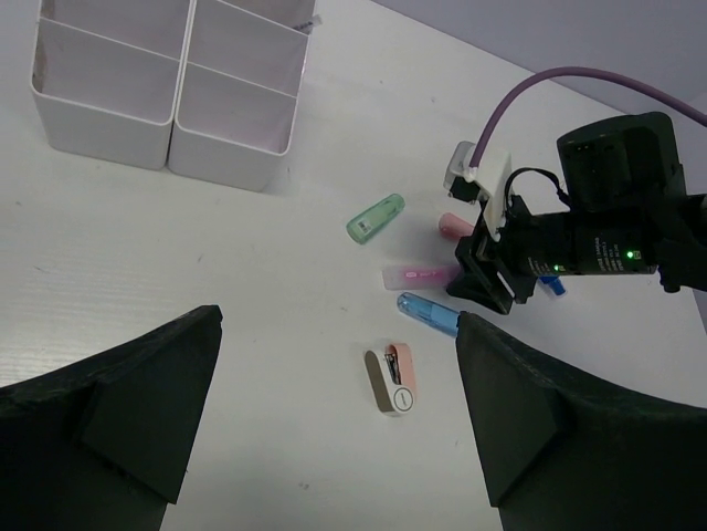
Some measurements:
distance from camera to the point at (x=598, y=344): 58 cm.
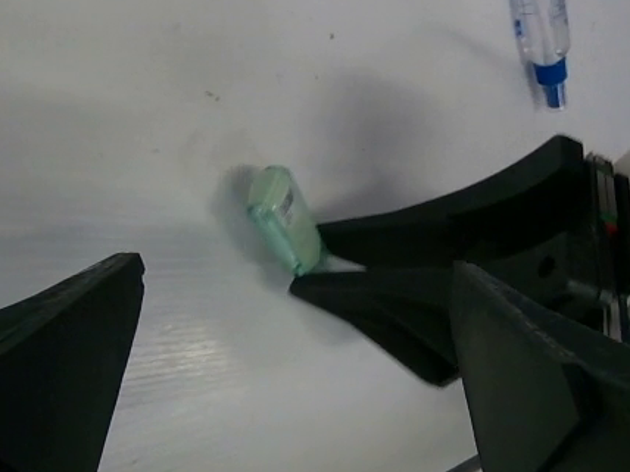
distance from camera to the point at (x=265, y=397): 29 cm.
